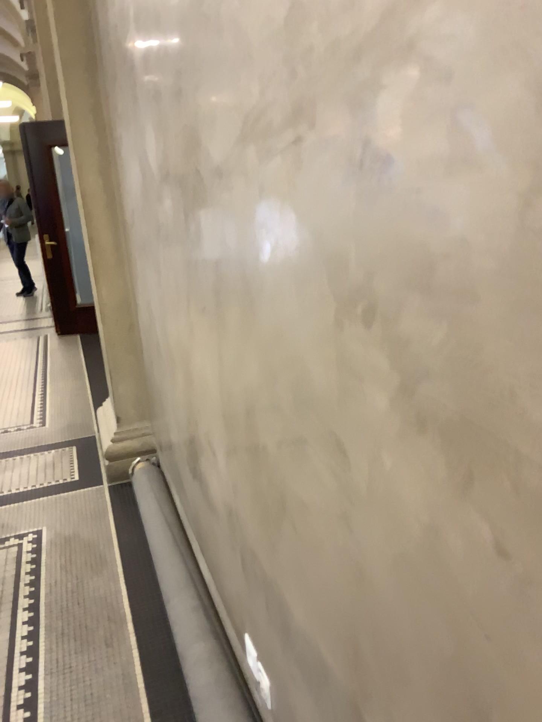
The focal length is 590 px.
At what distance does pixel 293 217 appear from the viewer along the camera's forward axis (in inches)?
32.4

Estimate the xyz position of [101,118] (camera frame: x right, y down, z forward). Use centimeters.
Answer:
(-84, -118, 291)

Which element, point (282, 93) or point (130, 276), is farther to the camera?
point (130, 276)

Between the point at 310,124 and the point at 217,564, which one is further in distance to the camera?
the point at 217,564

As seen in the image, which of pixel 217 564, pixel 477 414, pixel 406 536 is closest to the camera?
pixel 477 414

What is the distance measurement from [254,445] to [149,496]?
5.41ft

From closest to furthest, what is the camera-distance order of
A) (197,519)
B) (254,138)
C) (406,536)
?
1. (406,536)
2. (254,138)
3. (197,519)

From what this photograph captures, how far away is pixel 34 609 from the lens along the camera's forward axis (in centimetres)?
225

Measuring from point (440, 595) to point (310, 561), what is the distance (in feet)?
1.36

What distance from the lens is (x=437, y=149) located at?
49cm

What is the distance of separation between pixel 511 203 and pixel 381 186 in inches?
7.3

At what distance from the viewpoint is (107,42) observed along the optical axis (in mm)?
2375

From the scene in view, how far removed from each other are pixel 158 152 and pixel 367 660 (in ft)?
4.74

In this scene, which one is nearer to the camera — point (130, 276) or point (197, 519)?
point (197, 519)

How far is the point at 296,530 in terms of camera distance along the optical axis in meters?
1.03

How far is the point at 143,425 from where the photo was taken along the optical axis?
125 inches

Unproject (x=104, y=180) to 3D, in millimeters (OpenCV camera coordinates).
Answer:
(-877, -934, 3098)

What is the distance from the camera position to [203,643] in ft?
6.08

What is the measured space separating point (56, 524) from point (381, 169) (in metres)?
2.68

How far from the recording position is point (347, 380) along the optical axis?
740 millimetres

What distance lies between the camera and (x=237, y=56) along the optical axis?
93 centimetres

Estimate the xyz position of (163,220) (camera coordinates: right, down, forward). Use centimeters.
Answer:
(-33, -42, 179)

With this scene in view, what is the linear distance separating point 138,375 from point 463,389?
2.68 meters
